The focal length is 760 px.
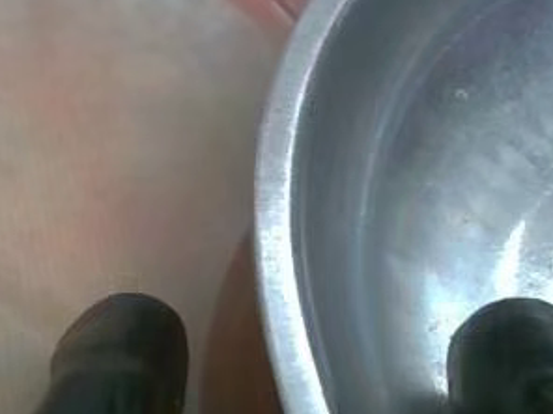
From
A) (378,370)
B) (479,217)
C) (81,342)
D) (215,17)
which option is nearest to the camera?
(81,342)

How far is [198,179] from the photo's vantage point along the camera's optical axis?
130 mm

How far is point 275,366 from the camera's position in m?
0.075

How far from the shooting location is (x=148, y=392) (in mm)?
75

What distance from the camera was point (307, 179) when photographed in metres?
0.105

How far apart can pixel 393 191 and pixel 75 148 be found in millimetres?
54

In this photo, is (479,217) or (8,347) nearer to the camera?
(8,347)

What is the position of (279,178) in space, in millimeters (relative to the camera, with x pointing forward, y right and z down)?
(97, 0, -3)

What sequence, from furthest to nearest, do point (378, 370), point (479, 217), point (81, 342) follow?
point (479, 217)
point (378, 370)
point (81, 342)

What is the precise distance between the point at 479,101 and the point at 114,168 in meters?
0.068

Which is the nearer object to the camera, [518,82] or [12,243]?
[12,243]

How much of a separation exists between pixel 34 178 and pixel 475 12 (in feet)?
0.274

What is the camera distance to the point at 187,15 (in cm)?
15.9

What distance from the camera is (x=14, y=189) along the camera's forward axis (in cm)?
12.4

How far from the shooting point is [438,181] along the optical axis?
134 millimetres

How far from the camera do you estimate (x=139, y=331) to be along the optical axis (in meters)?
0.087

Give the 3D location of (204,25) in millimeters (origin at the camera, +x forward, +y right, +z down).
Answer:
(158, -15, -36)

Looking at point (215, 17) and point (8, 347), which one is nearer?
point (8, 347)

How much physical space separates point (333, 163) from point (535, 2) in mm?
60

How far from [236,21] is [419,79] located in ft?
0.140

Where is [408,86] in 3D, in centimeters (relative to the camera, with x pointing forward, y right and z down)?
(13.6, 2.3, -2.1)

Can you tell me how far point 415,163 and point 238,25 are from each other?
0.165ft

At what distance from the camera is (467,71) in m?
0.144
